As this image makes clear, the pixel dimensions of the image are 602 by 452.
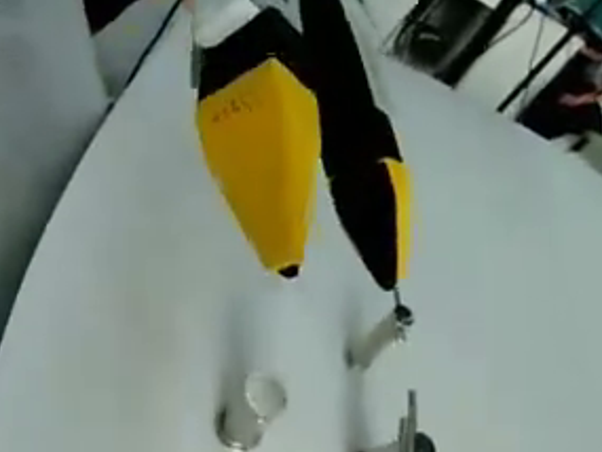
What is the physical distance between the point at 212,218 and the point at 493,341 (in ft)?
0.79

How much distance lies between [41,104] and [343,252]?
0.26m

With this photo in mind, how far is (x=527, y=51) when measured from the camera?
73.55 inches

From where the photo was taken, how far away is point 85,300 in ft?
0.80

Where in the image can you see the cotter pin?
(408, 446)

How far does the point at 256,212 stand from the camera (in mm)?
113

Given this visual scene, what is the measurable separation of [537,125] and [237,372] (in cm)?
233.3

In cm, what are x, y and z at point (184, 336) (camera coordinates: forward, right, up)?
(25.3, -6.9, -6.2)

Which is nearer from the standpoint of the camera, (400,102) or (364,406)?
(364,406)

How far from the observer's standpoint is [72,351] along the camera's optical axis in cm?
22.4

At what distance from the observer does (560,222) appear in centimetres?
50.6

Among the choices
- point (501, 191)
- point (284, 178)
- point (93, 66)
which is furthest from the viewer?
point (501, 191)

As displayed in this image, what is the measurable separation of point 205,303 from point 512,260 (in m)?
0.30

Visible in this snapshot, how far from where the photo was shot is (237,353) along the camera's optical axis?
0.26 meters

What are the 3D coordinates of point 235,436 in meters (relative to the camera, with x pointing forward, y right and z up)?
(0.216, -0.037, -0.107)

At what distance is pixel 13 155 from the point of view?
264 mm

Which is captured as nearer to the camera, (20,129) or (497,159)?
(20,129)

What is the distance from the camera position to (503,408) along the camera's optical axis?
29.7 cm
